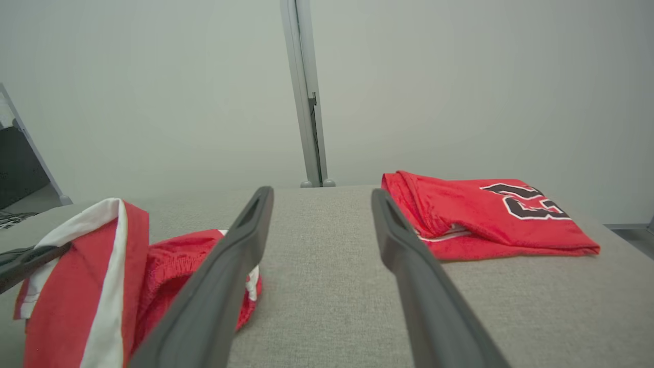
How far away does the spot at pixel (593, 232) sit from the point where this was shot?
0.298 meters from the camera.
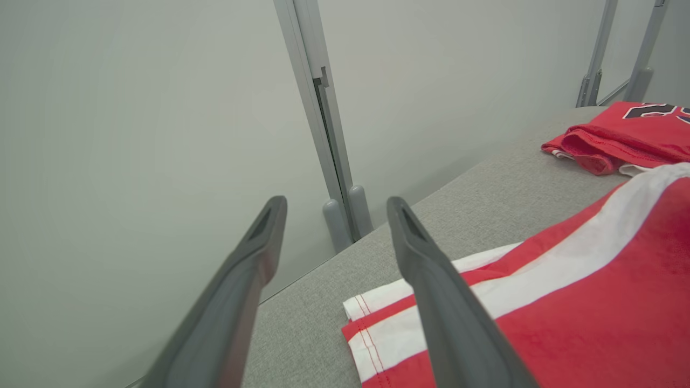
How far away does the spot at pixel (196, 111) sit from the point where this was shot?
0.395 meters from the camera.
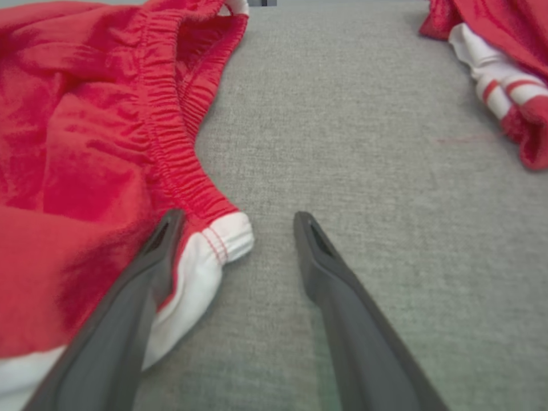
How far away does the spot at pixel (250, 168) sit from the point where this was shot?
0.123 meters from the camera.
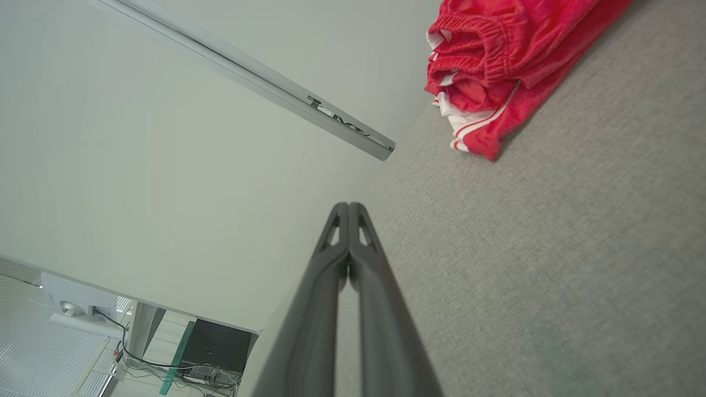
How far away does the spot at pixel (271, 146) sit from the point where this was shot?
0.734 meters from the camera.
